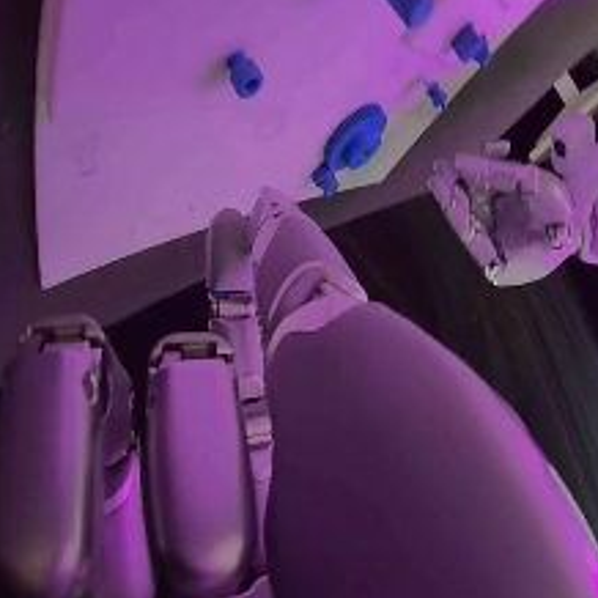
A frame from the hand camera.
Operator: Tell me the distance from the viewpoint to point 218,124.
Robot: 0.206 metres
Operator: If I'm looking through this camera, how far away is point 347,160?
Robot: 0.313 metres
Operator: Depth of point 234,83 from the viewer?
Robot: 0.159 metres
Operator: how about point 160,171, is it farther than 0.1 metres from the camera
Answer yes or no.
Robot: yes
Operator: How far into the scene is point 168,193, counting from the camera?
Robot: 0.230 metres
